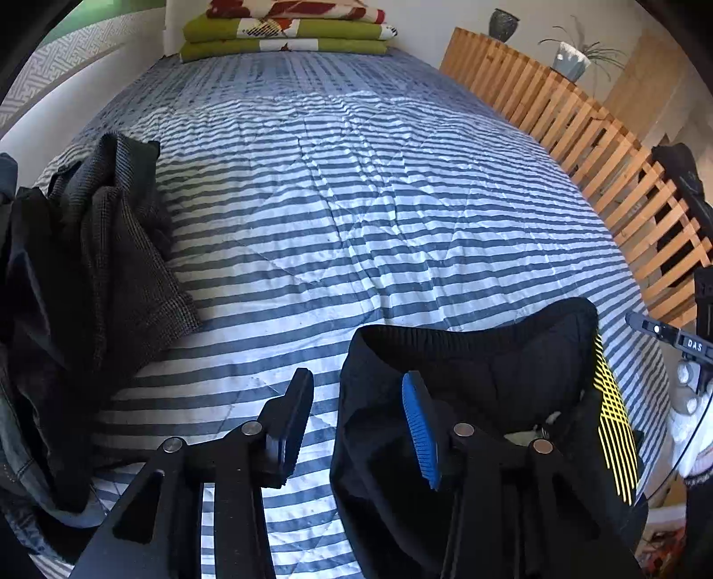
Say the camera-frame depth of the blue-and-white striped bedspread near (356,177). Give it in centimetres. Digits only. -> 32.8
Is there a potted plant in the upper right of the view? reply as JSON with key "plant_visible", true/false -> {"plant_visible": true}
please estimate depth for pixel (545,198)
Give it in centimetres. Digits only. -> 42.5
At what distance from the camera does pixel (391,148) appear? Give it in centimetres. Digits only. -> 38.0
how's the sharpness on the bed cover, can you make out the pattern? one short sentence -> Yes, it's sharp enough to make out the pattern clearly.
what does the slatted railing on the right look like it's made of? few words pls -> Light-coloured wood
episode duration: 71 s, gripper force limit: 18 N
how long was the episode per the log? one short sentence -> The episode lasted 71 s.
